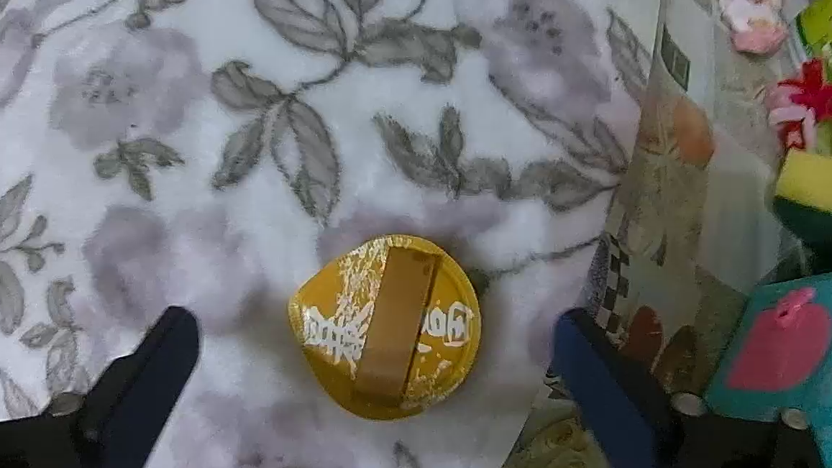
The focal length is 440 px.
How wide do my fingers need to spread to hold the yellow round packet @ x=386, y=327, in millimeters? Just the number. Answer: 50
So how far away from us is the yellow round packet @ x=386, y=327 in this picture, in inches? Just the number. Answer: 4.4
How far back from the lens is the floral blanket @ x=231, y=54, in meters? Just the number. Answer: 0.150
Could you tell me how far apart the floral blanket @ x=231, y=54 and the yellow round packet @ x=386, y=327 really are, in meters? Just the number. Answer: 0.109
